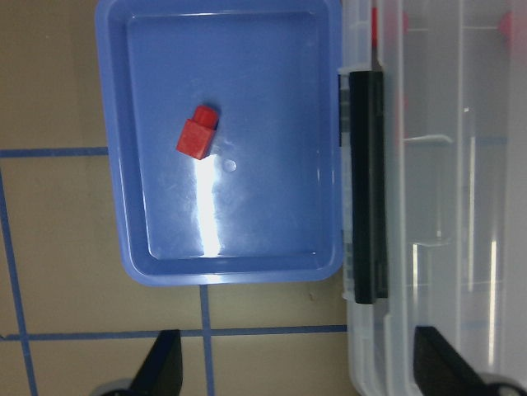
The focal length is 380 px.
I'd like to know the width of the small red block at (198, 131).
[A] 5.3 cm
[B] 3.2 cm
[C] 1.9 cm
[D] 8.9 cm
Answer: [B] 3.2 cm
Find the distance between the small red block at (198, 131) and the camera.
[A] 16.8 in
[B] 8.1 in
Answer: [A] 16.8 in
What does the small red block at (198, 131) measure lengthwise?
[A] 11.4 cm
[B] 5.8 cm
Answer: [B] 5.8 cm
